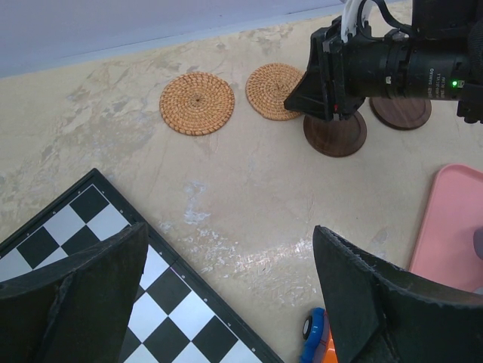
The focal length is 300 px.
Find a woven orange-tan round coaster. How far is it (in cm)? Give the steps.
Pixel: (197, 102)
Opposite edges: (159, 103), (234, 103)
Span in the image = 234 - 159 = 75 px
Physical span ~ 10.7 cm
Depth = focal length * physical span / span in the image = 300 * 10.7 / 75 = 42.8 cm
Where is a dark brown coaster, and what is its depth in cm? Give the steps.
Pixel: (337, 139)
Opposite edges: (306, 137), (366, 133)
Span in the image = sqrt((366 - 306)**2 + (137 - 133)**2) = 60 px
Physical span ~ 8.5 cm
Depth = focal length * physical span / span in the image = 300 * 8.5 / 60 = 42.5 cm
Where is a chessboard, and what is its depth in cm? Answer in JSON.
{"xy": [182, 323], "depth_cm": 30.8}
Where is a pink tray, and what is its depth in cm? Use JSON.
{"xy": [445, 259], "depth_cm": 35.8}
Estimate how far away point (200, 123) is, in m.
0.411
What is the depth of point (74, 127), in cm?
40.9
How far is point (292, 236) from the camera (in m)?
0.365
